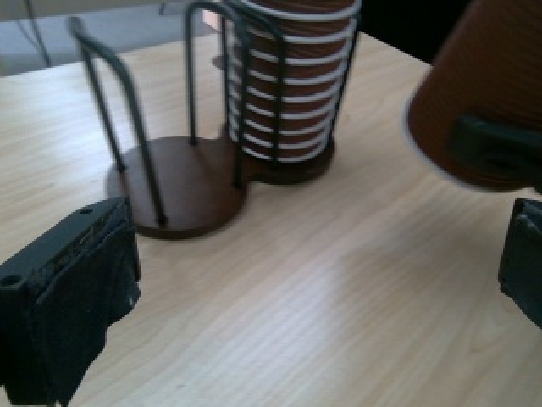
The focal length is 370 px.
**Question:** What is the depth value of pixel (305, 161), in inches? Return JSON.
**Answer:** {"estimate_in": 12.4}

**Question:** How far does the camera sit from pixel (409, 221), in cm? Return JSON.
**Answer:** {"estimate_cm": 29.6}

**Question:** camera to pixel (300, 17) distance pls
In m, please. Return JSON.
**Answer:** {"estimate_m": 0.220}

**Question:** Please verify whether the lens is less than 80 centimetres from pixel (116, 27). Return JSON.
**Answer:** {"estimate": false}

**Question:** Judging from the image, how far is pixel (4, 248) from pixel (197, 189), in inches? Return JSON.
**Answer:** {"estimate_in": 5.2}

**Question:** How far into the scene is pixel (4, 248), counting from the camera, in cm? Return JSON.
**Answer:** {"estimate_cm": 24.4}

